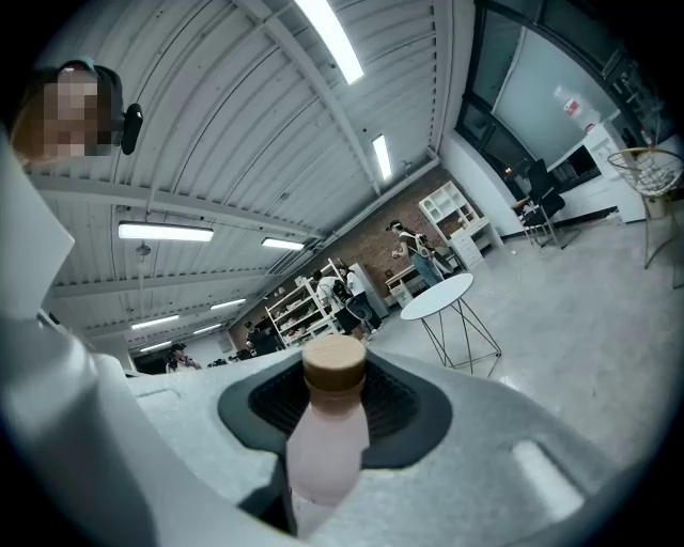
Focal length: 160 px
[request] How far into the scene is the point at <383, 198>, counting from the camera?
[reply] 3.87 metres
[request] I need to know: is the point at <280, 196> over 4.1 metres from the camera?
[reply] no
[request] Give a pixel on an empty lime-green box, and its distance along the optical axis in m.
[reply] empty lime-green box not found
[request] Can the camera see the table right now?
[reply] yes
